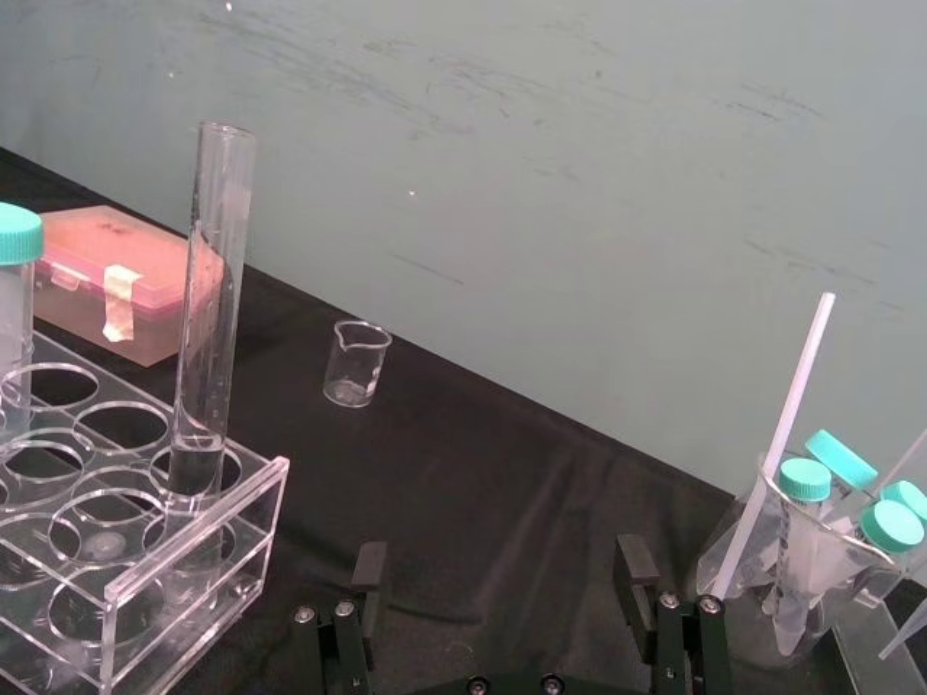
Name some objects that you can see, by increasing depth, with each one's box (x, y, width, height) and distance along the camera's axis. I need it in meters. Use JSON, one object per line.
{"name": "glass test tube", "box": [168, 123, 88, 390], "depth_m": 0.177}
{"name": "small glass beaker", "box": [687, 472, 220, 197], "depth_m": 0.295}
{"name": "pink plastic box", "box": [35, 206, 152, 160], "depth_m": 0.333}
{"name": "small glass beaker", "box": [323, 320, 70, 88], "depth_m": 0.374}

